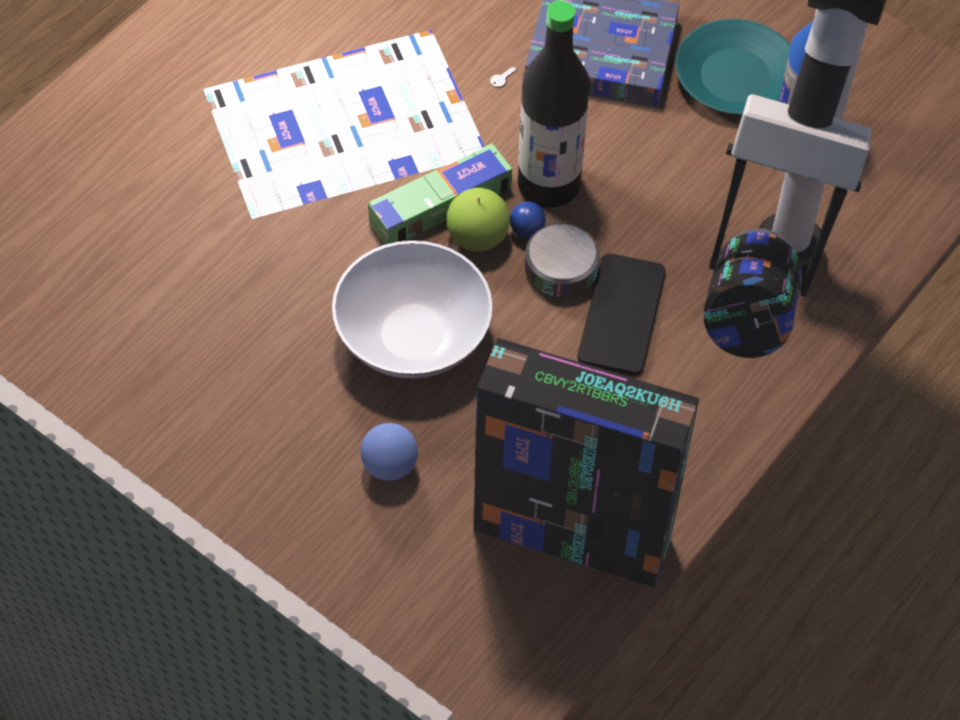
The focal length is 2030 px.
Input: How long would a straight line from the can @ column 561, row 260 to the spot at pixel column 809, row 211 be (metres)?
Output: 0.29 meters
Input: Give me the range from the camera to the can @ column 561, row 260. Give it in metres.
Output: 2.33 meters
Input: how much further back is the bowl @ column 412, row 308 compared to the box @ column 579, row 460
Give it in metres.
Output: 0.35 meters
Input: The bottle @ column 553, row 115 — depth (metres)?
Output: 2.27 meters
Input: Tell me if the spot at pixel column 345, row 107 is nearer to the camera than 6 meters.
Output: Yes
